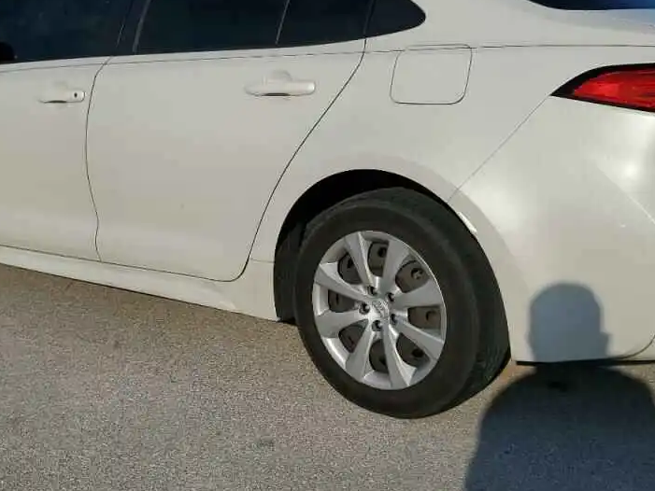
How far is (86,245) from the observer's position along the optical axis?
3.93 meters

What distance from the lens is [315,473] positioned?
293 cm

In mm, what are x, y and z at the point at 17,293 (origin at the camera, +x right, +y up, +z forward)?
(-1473, -227, 4714)

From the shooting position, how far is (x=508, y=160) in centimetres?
285

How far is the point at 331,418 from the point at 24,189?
5.56 ft

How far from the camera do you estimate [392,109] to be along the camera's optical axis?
3.07 m

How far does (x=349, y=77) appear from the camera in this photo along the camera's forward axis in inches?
125

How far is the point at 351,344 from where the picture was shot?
331 cm

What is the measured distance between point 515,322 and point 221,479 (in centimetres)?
97

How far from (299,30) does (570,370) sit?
1.60m

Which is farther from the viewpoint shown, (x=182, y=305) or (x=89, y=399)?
(x=182, y=305)

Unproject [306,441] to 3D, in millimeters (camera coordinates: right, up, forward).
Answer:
(-68, -612, 3141)

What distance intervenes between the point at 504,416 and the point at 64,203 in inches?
75.2

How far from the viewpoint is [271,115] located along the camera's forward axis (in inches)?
131

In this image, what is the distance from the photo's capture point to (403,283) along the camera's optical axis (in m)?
3.14

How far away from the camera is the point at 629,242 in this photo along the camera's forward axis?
109 inches

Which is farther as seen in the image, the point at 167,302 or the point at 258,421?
the point at 167,302

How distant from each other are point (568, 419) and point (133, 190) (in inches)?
69.1

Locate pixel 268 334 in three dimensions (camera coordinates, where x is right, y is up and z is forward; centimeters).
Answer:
(-24, -37, 411)

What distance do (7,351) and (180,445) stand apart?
1.17 meters

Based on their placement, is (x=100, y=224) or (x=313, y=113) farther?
(x=100, y=224)
